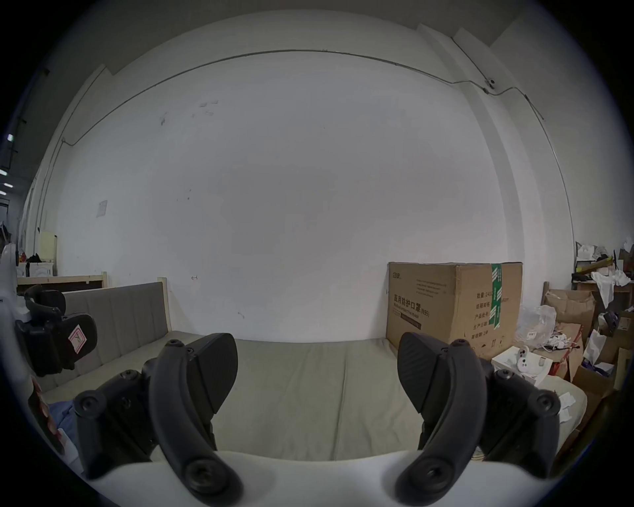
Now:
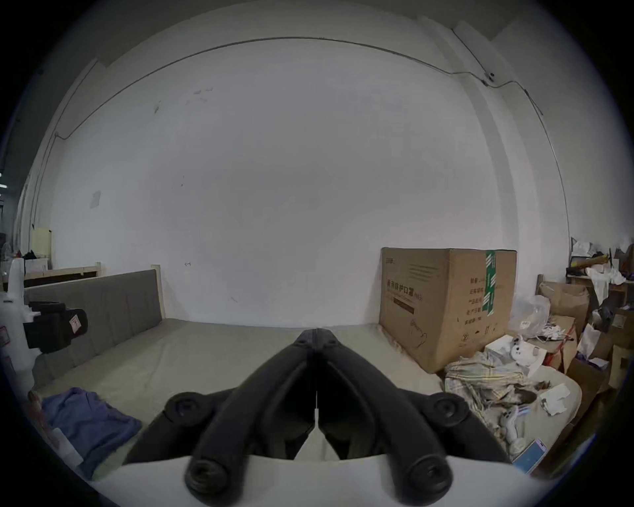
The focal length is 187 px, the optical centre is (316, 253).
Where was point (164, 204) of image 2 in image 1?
[171, 217]
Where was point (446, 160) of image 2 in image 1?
[451, 172]
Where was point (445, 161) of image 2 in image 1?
[449, 173]
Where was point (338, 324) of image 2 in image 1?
[344, 340]
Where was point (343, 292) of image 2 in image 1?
[350, 307]
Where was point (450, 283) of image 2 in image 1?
[457, 299]
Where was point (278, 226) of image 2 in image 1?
[284, 242]
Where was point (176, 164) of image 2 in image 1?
[183, 177]
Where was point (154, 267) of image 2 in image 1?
[160, 279]
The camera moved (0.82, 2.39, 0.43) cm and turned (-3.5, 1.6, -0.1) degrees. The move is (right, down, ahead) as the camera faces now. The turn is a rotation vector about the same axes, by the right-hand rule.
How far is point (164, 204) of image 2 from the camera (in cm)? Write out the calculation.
Same point in image 1: (171, 217)
Lens distortion: too large to triangulate
Depth by eye ≈ 100.9 cm
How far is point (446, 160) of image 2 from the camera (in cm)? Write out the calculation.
Same point in image 1: (451, 172)
Lens distortion: too large to triangulate
Depth by eye ≈ 115.3 cm
